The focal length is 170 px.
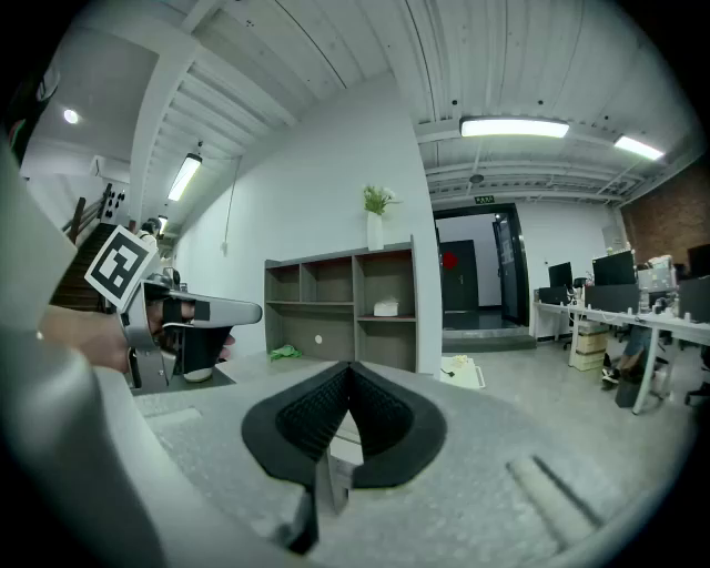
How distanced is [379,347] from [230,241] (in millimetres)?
1750

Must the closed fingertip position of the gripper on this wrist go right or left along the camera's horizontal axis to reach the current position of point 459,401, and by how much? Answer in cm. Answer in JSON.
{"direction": "right", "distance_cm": 5.3}

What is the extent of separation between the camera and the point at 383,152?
0.81 meters

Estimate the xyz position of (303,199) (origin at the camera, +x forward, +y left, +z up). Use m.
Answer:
(1.035, 0.335, 0.558)

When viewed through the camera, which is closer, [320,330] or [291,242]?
[320,330]

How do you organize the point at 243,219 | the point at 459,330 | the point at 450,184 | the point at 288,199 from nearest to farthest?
the point at 288,199 < the point at 243,219 < the point at 450,184 < the point at 459,330

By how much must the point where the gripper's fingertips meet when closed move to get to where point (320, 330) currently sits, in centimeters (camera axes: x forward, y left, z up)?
(82.2, 18.3, -22.1)

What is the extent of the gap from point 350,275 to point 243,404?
0.81 m

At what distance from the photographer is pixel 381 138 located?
32.03 inches

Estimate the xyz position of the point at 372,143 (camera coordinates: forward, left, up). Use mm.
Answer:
(837, -114, 833)

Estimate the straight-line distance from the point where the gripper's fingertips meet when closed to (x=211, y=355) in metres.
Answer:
0.17

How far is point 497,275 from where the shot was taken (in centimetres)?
326.1

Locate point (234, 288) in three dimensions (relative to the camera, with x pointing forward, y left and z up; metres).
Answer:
(1.390, 1.117, -0.064)

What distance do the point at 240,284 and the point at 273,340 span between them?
71.5cm

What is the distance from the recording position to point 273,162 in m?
1.26

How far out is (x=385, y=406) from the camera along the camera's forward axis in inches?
2.80

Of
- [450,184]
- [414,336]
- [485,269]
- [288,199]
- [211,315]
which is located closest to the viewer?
[211,315]

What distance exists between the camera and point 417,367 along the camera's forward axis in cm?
57.7

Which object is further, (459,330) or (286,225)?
(459,330)

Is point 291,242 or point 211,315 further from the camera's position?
point 291,242

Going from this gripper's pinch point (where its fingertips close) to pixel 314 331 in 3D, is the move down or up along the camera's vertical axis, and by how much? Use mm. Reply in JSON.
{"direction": "down", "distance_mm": 233}

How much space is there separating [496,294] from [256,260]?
15.323 ft

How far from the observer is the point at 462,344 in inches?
102.09

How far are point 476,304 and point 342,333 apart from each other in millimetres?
4081

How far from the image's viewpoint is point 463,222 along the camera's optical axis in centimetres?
360.3

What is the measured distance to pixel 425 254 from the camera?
0.70m

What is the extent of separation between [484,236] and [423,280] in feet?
13.37
